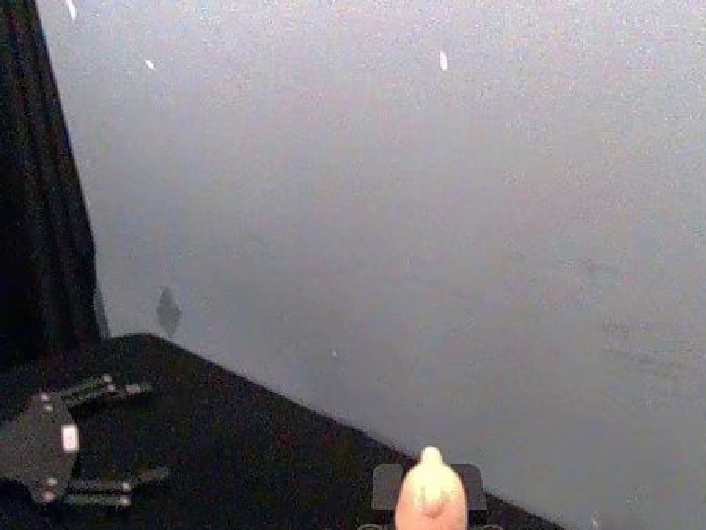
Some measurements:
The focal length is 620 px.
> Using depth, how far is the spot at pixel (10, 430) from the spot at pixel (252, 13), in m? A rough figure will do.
0.42
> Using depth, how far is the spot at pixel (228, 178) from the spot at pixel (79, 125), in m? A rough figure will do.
0.36
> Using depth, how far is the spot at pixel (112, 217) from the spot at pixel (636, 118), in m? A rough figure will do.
0.76
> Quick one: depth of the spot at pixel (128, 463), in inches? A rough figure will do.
25
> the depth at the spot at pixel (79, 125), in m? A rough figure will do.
0.93
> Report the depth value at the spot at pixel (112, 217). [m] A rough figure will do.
0.93
